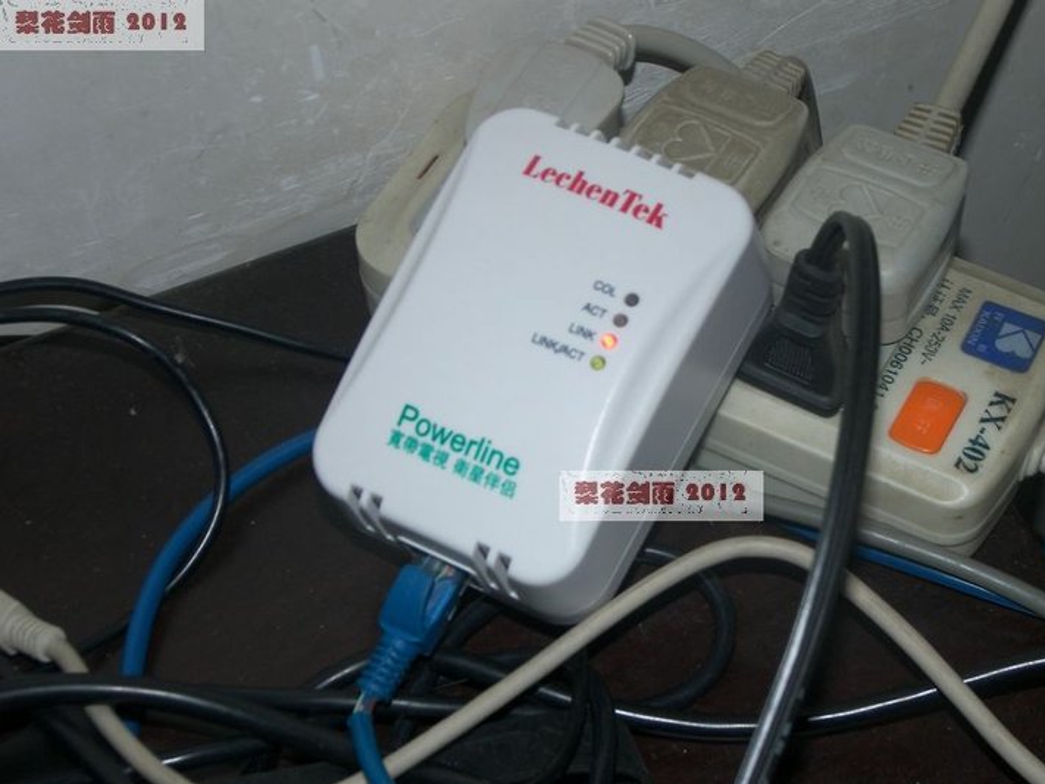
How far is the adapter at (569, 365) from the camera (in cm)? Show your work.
Edge pixels: (650, 155), (443, 563)
True size ≈ 10.1 cm
Size in pixels = √((650 − 443)² + (563 − 155)²) = 458 px
Focal length ≈ 2290 px
Depth = focal length × true size ÷ size in pixels = 2290 × 10.1 ÷ 458 = 50.5 cm
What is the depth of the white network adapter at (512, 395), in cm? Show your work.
Edge pixels: (657, 156), (444, 563)
True size ≈ 10.1 cm
Size in pixels = √((657 − 444)² + (563 − 156)²) = 459 px
Depth = focal length × true size ÷ size in pixels = 2290 × 10.1 ÷ 459 = 50.4 cm
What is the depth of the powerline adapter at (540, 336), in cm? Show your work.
Edge pixels: (650, 155), (443, 563)
True size ≈ 10.1 cm
Size in pixels = √((650 − 443)² + (563 − 155)²) = 458 px
Depth = focal length × true size ÷ size in pixels = 2290 × 10.1 ÷ 458 = 50.5 cm
